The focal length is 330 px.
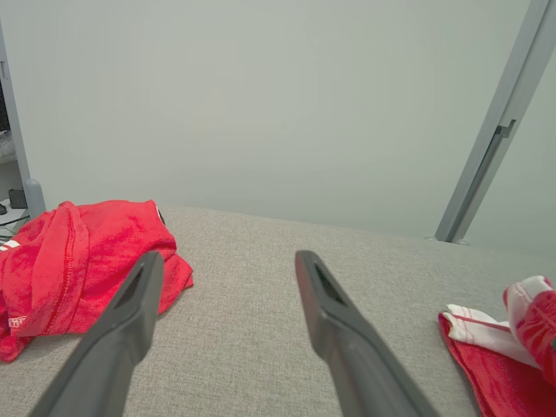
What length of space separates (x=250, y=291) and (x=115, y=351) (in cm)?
24.1

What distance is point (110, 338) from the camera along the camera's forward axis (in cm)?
6.8

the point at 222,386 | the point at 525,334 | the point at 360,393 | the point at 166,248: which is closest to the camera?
the point at 360,393

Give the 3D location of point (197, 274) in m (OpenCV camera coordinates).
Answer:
(-0.079, 0.065, 0.316)

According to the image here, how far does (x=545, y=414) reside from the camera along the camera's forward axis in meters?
0.218

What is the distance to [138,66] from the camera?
2.174 feet

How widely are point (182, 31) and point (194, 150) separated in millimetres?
226

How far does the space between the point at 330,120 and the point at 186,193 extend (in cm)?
35.3

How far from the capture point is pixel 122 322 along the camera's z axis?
72 millimetres

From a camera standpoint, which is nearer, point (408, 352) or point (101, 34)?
point (408, 352)

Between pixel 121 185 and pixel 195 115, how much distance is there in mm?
253

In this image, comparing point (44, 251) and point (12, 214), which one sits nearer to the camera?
point (44, 251)

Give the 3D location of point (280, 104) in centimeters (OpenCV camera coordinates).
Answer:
(0.2, -20.6, 68.8)

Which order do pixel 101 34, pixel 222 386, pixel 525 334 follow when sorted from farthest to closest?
1. pixel 101 34
2. pixel 525 334
3. pixel 222 386

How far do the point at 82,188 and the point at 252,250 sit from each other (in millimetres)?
612

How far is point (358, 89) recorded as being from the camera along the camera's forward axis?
0.674m

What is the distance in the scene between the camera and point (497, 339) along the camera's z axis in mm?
264

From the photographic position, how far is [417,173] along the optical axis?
2.411ft

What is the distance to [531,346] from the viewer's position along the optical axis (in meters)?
0.226

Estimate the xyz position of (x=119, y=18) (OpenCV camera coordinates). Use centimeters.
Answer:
(-30.2, -36.4, 62.9)

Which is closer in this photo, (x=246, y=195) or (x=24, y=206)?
(x=246, y=195)

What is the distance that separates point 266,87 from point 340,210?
306 millimetres

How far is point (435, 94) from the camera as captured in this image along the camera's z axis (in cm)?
67.4
